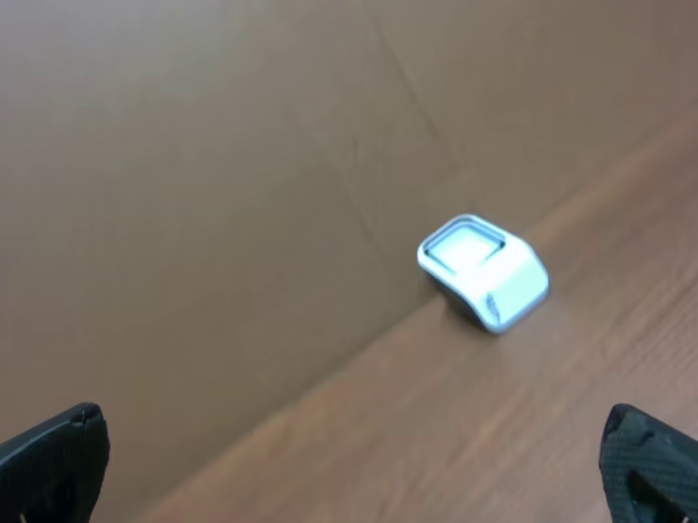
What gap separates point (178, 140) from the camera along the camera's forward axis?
560 mm

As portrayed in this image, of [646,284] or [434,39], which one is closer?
[646,284]

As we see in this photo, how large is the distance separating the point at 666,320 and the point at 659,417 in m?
0.102

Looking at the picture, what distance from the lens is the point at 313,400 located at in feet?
2.007

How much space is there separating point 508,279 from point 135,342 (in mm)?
459

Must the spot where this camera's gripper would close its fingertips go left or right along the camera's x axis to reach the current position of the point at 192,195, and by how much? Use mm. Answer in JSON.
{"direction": "left", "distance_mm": 190}

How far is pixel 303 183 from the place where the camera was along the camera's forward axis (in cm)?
60.1

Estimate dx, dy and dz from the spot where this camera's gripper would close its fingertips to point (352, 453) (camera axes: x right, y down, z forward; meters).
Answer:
(0.005, 0.162, 0.383)

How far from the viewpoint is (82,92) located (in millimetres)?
529

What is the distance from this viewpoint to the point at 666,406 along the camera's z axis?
327 millimetres

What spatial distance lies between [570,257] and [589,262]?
30 millimetres

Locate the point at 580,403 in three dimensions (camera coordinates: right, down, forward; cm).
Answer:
(18.3, 11.2, 37.0)

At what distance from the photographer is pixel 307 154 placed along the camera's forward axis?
1.952ft

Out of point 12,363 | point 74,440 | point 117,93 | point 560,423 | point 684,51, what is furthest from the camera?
point 684,51

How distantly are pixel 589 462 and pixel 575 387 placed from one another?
0.074m

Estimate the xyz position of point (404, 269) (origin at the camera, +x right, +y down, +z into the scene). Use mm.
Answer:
(77, 11, 651)

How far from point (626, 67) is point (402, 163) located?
355mm

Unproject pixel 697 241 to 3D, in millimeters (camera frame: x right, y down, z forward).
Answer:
(333, -19, 447)

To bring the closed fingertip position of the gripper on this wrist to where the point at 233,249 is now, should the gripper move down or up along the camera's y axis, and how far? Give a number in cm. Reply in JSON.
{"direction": "up", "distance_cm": 5.0}

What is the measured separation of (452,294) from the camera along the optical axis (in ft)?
1.746

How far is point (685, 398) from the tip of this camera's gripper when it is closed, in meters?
0.333

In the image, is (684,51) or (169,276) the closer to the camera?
(169,276)

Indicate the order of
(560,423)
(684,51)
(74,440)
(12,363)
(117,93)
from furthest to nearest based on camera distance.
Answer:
(684,51) > (12,363) > (117,93) > (560,423) > (74,440)

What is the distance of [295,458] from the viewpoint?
0.527 meters

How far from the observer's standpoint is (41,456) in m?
0.076

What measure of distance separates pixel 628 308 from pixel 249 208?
16.88 inches
